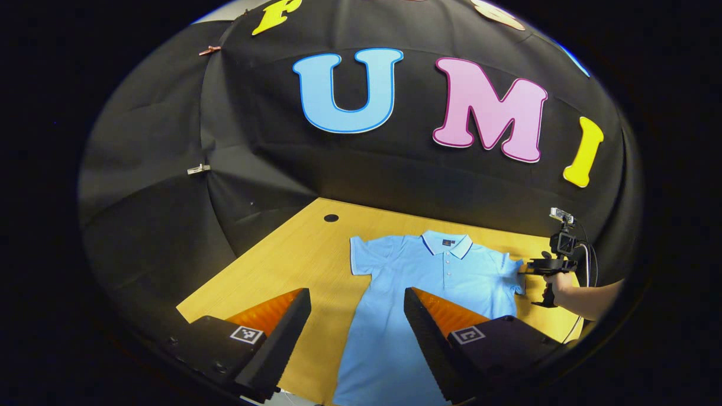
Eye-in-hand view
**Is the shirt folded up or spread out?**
The shirt is spread out flat on the table.

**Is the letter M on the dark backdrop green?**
No, the letter M is pink.

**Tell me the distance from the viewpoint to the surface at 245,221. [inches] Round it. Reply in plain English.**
Depth: 28 in.

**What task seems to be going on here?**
Grippers seem to be about to handle a shirt on the table, perhaps to fold it.

